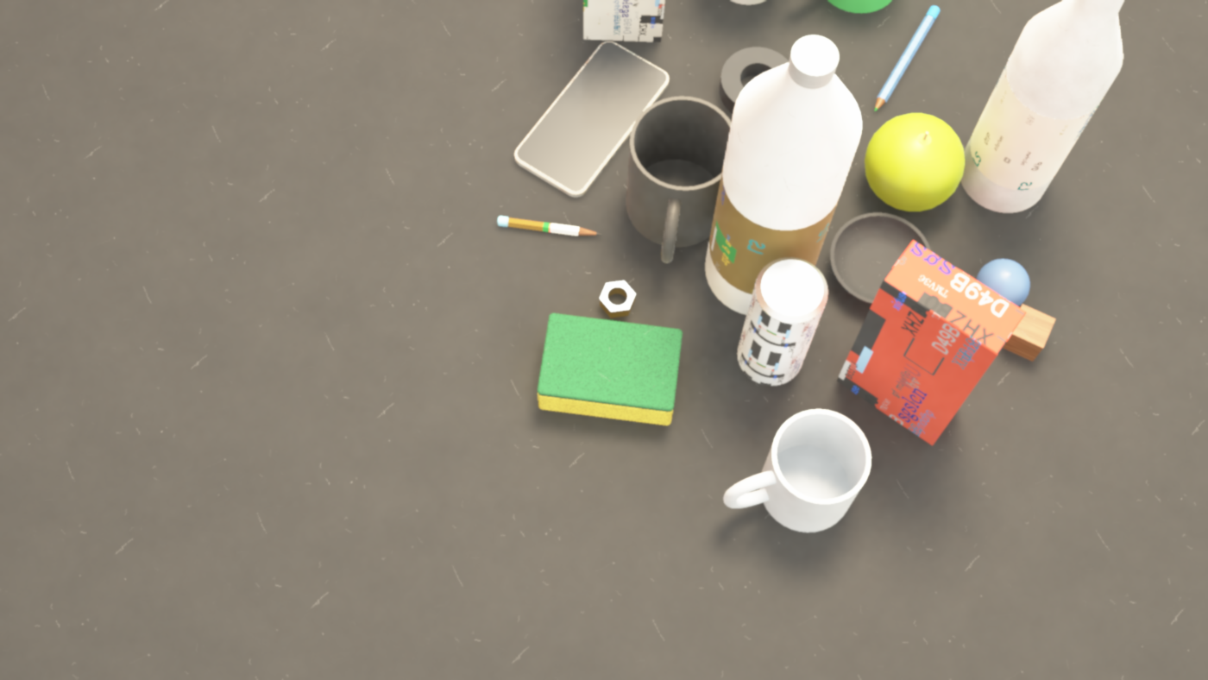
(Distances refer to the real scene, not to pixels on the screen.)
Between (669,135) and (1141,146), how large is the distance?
0.417 m

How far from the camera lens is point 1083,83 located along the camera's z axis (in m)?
1.040

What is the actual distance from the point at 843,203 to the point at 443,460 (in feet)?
1.323

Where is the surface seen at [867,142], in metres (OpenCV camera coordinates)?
(0.229, -0.171, 1.242)

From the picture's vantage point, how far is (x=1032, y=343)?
114.1cm

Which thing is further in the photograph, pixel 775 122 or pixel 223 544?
pixel 223 544

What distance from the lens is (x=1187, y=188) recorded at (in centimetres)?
123.0

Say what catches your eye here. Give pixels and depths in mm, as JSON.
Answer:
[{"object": "pencil", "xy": [907, 56], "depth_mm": 1267}, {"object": "bottle", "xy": [782, 169], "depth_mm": 960}]

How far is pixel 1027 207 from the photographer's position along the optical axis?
121.7cm

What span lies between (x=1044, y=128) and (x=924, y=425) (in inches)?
9.64

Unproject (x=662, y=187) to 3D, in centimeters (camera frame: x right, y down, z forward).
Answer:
(4.5, -11.8, 111.3)

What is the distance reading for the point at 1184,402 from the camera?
115.3cm

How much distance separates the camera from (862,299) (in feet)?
3.802

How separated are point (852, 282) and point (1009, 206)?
0.153 m

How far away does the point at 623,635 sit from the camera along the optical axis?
1.072 m

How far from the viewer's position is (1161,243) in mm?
1209

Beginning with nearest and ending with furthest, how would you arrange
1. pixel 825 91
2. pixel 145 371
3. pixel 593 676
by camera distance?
1. pixel 825 91
2. pixel 593 676
3. pixel 145 371

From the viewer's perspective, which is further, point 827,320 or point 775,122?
point 827,320
